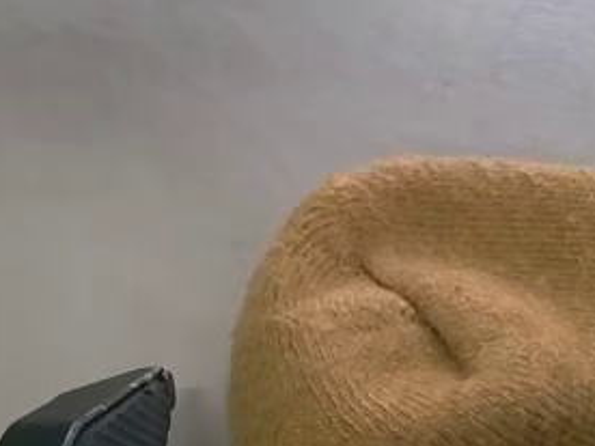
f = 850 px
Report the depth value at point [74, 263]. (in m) 0.125 metres
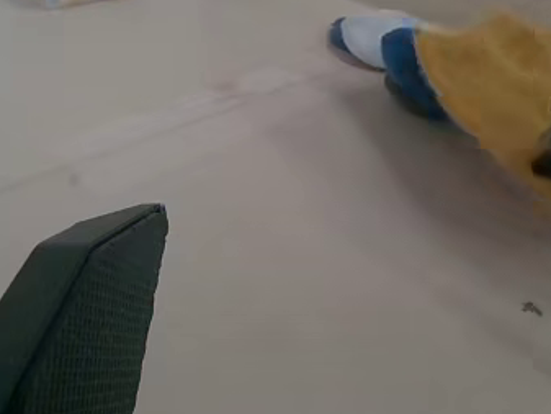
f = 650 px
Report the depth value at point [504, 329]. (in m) 0.244 metres
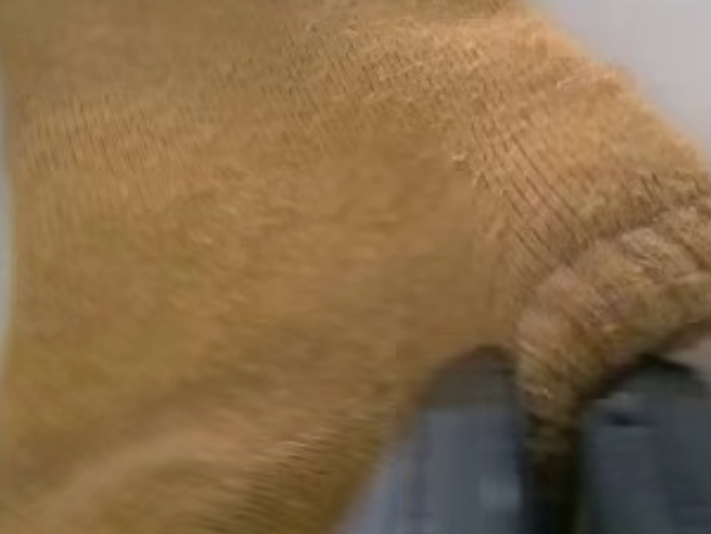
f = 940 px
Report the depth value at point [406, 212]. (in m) 0.107 metres
